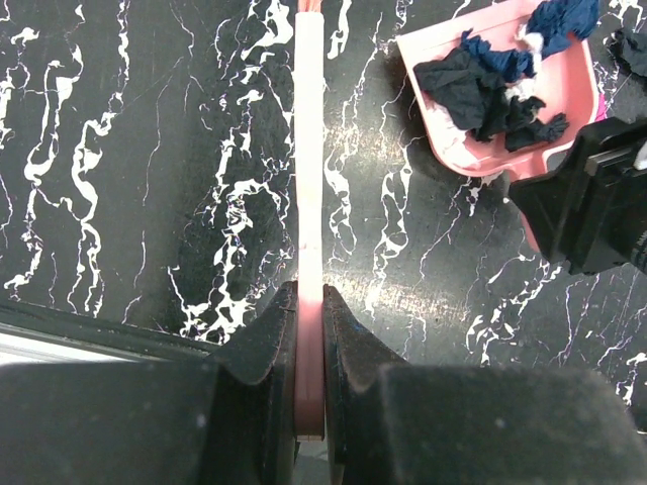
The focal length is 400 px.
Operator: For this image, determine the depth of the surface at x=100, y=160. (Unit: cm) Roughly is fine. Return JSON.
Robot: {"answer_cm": 34}
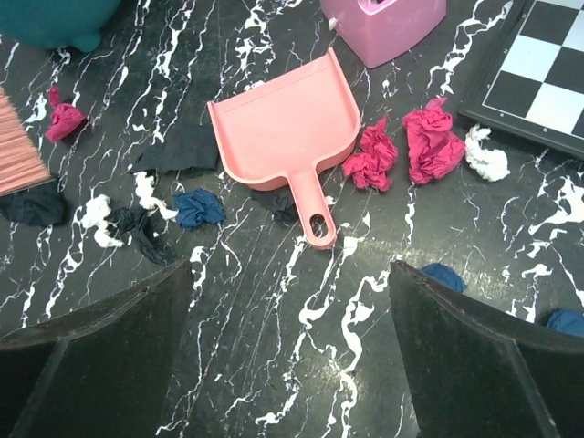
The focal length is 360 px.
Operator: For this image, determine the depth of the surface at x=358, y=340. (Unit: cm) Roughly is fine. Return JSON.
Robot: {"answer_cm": 32}
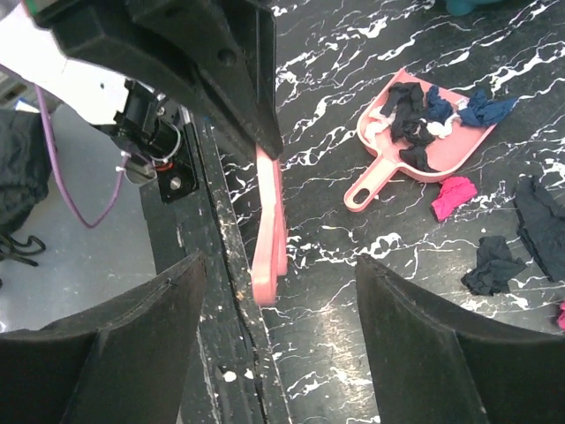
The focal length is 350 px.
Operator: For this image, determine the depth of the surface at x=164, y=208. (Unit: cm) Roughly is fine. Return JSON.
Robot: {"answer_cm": 57}
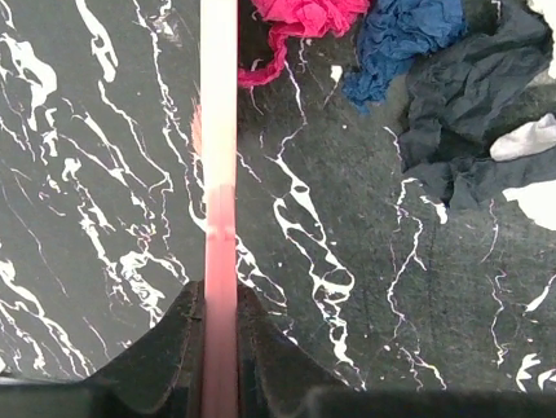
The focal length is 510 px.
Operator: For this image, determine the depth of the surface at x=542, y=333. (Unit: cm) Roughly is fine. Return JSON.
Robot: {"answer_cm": 28}
